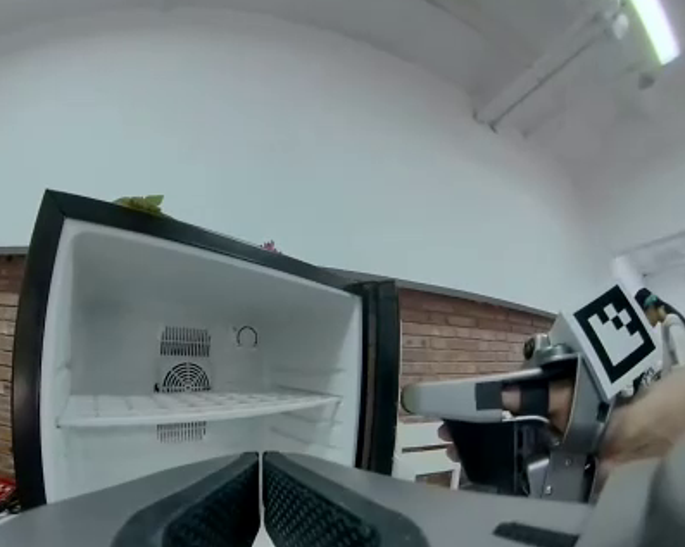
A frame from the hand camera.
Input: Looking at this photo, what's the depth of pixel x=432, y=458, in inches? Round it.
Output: 41 inches
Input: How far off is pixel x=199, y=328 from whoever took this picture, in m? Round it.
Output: 0.38 meters
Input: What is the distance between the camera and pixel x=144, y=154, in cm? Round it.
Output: 76 centimeters
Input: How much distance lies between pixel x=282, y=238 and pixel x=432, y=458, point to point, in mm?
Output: 1143 millimeters
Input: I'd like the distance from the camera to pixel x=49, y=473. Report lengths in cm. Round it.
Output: 7 centimeters
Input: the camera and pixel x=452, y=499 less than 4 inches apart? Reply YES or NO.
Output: YES
